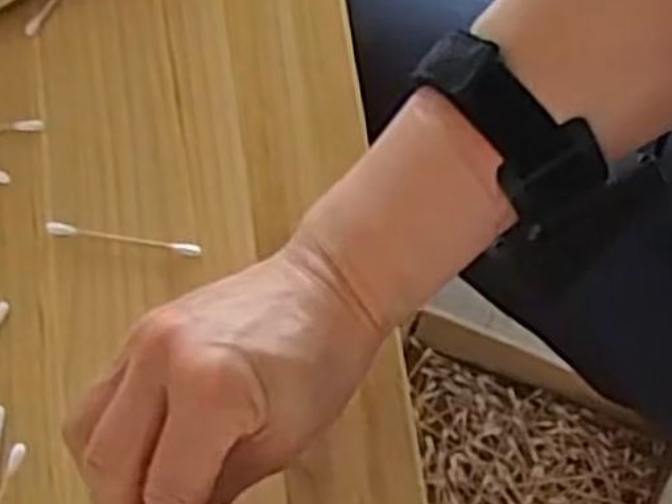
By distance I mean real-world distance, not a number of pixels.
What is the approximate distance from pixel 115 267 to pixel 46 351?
0.049m

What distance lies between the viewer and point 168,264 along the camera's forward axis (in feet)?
1.562

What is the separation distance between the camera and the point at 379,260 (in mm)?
354

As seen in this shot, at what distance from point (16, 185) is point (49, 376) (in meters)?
0.096

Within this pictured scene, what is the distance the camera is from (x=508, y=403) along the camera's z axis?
0.917m

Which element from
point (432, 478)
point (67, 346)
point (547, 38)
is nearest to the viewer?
point (547, 38)

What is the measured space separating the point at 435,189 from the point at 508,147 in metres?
0.029

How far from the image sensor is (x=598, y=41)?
0.338 metres

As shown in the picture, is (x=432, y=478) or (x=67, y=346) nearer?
(x=67, y=346)

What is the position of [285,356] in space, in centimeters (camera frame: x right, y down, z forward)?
(-1.6, 3.5, 33.7)

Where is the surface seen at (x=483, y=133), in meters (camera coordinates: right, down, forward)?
(0.050, -0.039, 0.348)

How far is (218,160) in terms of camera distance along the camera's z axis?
0.497 meters

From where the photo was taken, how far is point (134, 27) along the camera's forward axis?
522 millimetres

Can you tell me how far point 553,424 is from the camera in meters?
0.911

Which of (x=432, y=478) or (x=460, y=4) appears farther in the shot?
(x=432, y=478)

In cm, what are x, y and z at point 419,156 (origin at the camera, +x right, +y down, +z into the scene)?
(2.9, -3.2, 35.6)

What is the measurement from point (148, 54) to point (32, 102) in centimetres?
6.0

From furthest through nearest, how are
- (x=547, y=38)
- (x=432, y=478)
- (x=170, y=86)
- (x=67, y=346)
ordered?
(x=432, y=478), (x=170, y=86), (x=67, y=346), (x=547, y=38)

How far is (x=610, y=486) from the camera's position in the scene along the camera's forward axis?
35.07 inches

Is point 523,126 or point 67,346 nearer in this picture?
point 523,126

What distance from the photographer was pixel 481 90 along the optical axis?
0.345 m

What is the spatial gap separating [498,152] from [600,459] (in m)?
0.621

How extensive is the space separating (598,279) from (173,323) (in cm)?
20.2
